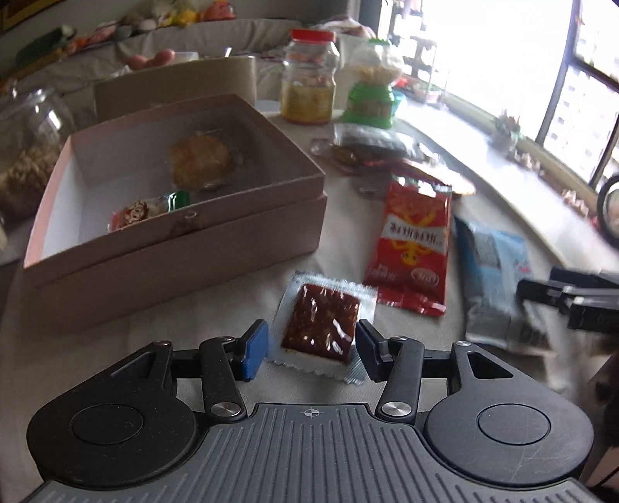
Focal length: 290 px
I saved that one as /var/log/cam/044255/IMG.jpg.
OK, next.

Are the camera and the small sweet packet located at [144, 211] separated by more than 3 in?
Yes
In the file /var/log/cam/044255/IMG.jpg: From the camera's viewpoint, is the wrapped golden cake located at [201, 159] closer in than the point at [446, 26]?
Yes
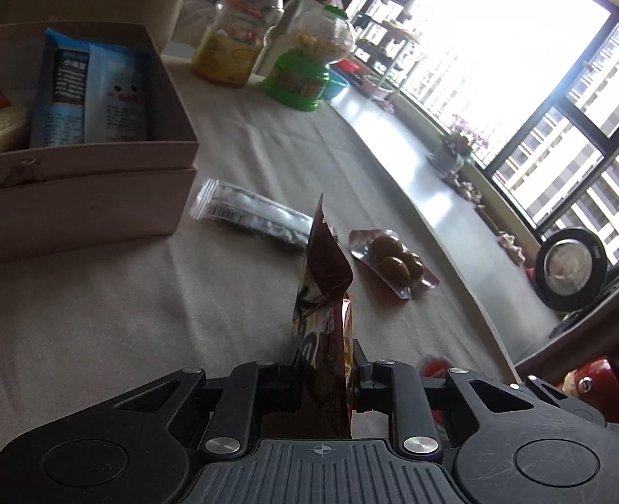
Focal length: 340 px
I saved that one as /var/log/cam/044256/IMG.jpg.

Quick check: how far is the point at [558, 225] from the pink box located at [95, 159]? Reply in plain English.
It comes to 116.6 in.
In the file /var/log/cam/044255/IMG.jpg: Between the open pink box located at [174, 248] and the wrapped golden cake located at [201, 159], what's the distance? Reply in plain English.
Around 4.6 in, point to point.
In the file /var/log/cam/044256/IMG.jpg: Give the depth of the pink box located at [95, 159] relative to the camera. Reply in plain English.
Somewhere near 4.9 in.
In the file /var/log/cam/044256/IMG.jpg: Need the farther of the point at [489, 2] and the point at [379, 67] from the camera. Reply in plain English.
The point at [379, 67] is the farther one.
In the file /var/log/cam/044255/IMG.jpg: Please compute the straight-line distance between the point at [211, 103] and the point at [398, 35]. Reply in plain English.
Roughly 146.9 in.
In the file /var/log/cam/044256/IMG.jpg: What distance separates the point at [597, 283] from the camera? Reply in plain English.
Roughly 49.7 in from the viewpoint.
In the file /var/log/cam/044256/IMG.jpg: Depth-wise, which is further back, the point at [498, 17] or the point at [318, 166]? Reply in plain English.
Farther: the point at [498, 17]
